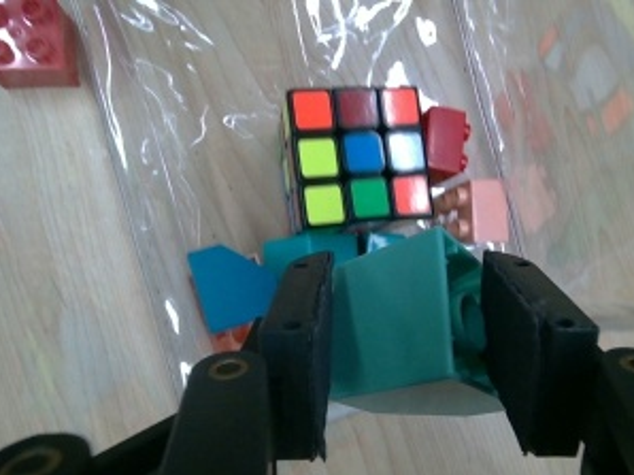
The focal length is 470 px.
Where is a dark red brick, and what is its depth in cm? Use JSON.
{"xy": [449, 143], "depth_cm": 22.2}
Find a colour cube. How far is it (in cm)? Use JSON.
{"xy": [354, 160], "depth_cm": 18.4}
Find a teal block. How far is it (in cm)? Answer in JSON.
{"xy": [398, 320], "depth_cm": 9.3}
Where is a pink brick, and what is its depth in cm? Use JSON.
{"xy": [484, 209], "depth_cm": 22.9}
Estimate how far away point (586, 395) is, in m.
0.072
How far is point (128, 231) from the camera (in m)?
0.216
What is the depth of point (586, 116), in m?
0.279
